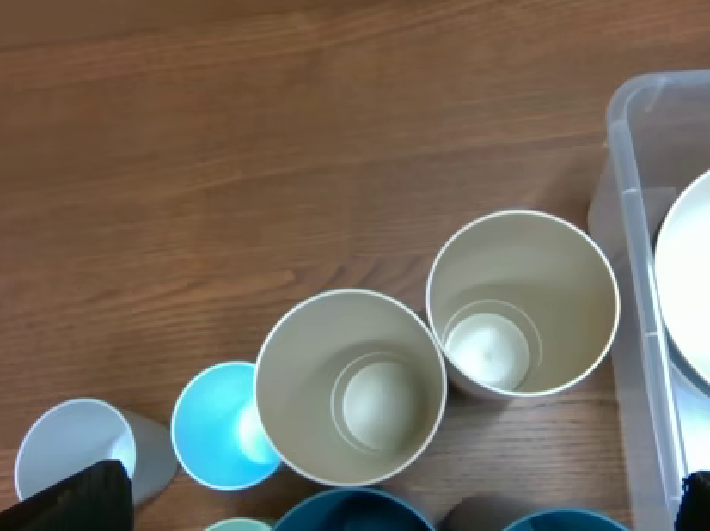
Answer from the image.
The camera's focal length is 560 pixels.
quick one: does the blue bowl near x=229, y=459 have to move left or right to line up with the gripper? Right.
Would a 30 cm forward shift leave the gripper's fingertips beyond the blue bowl near x=229, y=459? Answer yes or no. Yes.
